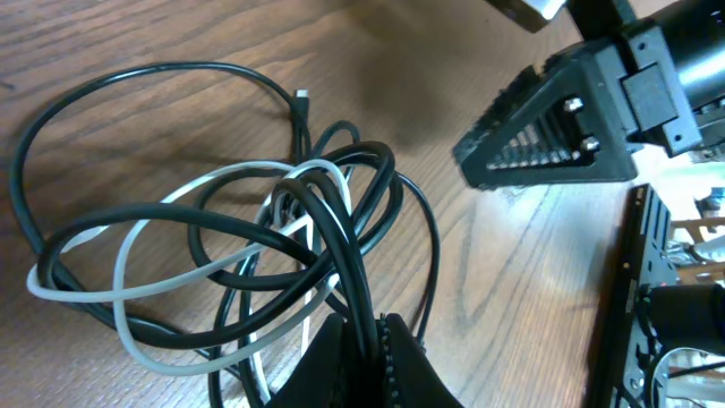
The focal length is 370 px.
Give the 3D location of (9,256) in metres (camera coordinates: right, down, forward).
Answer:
(-0.157, 0.023, 0.161)

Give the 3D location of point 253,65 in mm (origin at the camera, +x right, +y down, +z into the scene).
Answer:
(-77, -96, 252)

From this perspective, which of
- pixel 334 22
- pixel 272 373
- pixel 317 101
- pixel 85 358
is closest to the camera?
pixel 85 358

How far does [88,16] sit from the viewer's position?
0.205 meters

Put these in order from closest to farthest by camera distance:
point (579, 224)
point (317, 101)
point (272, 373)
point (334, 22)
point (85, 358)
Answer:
point (85, 358)
point (272, 373)
point (317, 101)
point (334, 22)
point (579, 224)

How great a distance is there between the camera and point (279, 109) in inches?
9.96

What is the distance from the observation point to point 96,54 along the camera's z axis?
0.662 feet

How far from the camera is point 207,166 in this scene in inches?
8.56

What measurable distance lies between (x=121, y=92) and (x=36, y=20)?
0.051m

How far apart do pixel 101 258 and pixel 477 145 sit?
197 mm

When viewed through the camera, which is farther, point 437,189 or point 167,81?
point 437,189

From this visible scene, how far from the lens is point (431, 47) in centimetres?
36.3

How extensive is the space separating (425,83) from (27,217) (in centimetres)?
29.9

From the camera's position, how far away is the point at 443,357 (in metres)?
0.268

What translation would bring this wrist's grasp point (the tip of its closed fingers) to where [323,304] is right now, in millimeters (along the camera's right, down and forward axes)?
(-25, 29, 137)

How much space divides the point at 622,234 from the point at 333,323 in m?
0.506

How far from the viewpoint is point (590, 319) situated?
0.377 m

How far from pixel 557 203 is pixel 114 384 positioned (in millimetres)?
413

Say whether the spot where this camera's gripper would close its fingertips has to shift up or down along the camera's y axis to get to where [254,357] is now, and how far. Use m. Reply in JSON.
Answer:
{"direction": "down", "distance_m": 0.048}

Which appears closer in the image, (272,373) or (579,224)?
(272,373)

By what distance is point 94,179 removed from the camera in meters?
0.186

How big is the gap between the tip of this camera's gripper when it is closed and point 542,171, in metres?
0.139

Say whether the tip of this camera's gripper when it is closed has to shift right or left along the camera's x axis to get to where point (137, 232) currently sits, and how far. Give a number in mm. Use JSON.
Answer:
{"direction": "left", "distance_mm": 112}

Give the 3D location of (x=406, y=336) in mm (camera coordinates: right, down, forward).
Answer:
(9, 28, 79)

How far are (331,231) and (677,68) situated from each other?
194 mm

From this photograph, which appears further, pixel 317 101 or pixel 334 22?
pixel 334 22

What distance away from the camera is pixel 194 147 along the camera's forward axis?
216mm
